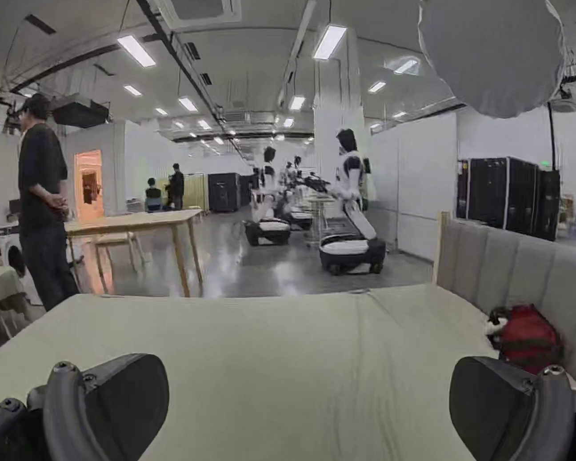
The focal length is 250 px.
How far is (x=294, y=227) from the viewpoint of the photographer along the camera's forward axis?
16.492ft

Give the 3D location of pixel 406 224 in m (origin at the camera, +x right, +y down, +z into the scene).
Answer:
(1.556, -0.084, 3.065)

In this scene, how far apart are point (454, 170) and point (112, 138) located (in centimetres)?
775.4

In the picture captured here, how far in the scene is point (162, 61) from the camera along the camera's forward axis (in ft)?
18.977

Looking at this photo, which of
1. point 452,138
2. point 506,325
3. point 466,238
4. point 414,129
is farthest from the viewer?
point 414,129

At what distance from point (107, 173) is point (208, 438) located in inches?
300.88

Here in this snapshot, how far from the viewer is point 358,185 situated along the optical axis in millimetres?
2457

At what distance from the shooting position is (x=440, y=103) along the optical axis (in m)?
7.220

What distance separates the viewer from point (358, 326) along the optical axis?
83.8cm

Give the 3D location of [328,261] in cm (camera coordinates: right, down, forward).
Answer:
(41.7, 31.9, 258.5)

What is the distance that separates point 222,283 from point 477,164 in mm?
4329

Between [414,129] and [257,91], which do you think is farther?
[257,91]

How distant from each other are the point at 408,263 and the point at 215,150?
24.598ft

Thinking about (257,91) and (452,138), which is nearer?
(452,138)

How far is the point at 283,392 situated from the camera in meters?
0.548

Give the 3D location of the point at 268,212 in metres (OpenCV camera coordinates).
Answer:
(-0.326, -0.299, 4.132)

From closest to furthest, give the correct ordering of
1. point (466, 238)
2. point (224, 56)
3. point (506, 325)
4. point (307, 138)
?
point (506, 325) < point (466, 238) < point (224, 56) < point (307, 138)

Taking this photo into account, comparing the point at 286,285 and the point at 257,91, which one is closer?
the point at 286,285

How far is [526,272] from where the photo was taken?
1.849 feet

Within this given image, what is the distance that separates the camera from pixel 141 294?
218.9cm

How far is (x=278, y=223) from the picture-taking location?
3951 millimetres

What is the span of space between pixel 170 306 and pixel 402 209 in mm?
3010

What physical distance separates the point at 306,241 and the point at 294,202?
147.1 centimetres
